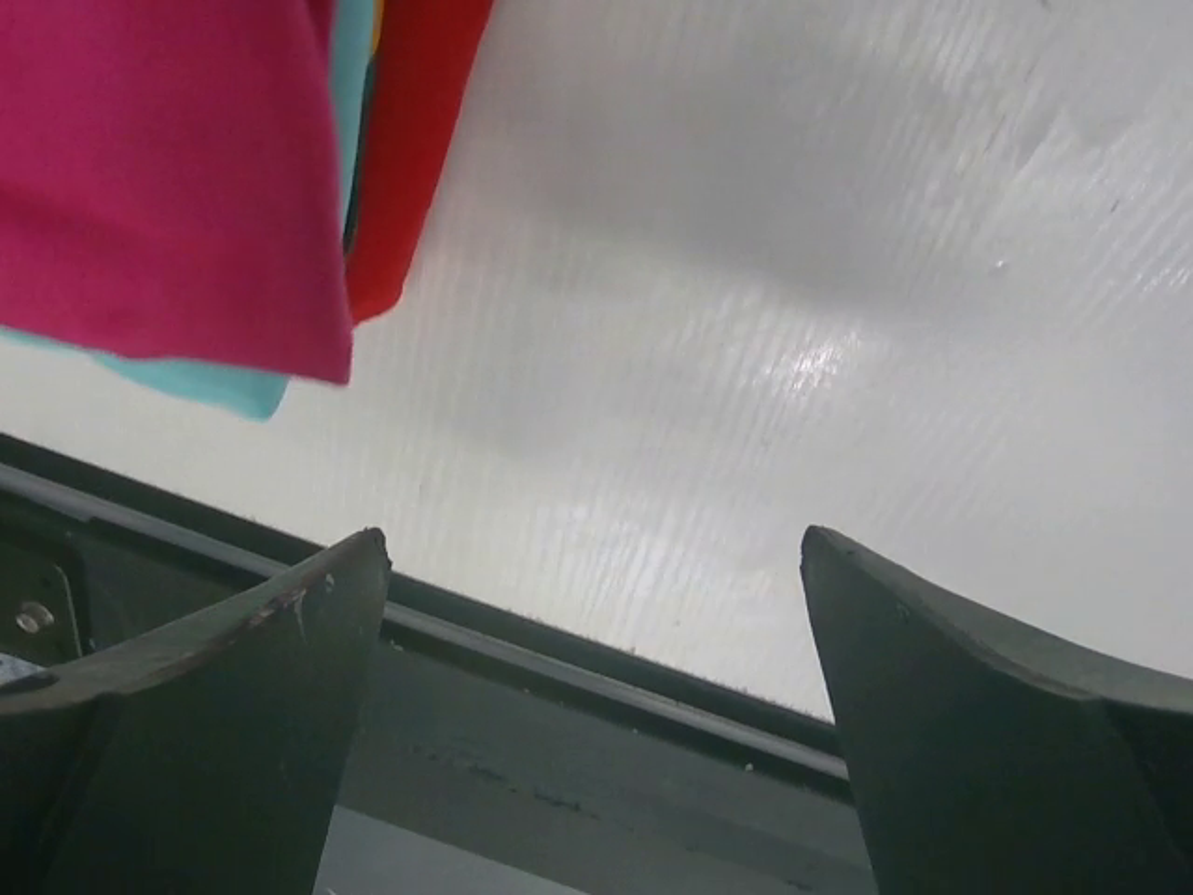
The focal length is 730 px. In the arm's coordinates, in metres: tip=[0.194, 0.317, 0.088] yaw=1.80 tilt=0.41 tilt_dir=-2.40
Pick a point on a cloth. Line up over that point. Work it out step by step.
Cloth: at (429, 36)
Spot straight below the gripper: (648, 387)
Gap right in the picture ≈ -0.047 m
Gap up in the picture ≈ 0.091 m
Picture right, in the arm's axes = (cos(yaw), sin(yaw)) = (cos(1.80), sin(1.80)) = (-0.227, 0.974)
Picture up, in the arm's axes = (-sin(yaw), cos(yaw)) = (-0.974, -0.227)
Move = gap right · picture right + gap up · picture up = -0.047 · (-0.227, 0.974) + 0.091 · (-0.974, -0.227) = (-0.078, -0.066) m
Goal = tip + move = (0.194, 0.317) + (-0.078, -0.066) = (0.116, 0.251) m
Distance to move = √((-0.078)² + (-0.066)²) = 0.102 m
Lined up to begin with (within 0.02 m)? 0.102 ≥ 0.02, so no
